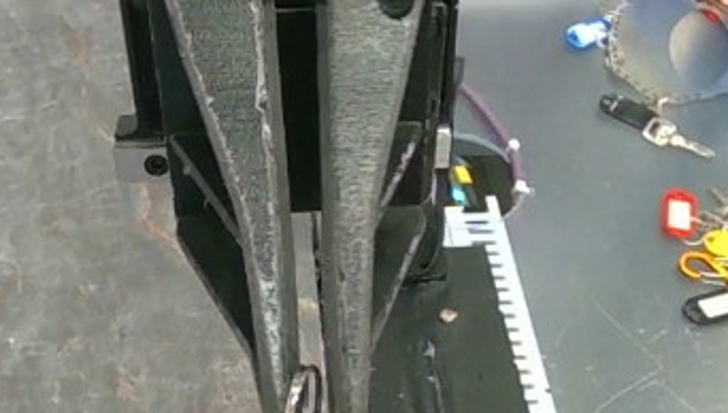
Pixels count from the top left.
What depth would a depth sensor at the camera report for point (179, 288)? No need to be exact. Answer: 59 cm
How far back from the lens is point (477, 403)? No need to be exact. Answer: 54 cm
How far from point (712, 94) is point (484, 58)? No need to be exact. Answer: 18 cm
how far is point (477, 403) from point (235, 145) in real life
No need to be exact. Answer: 41 cm
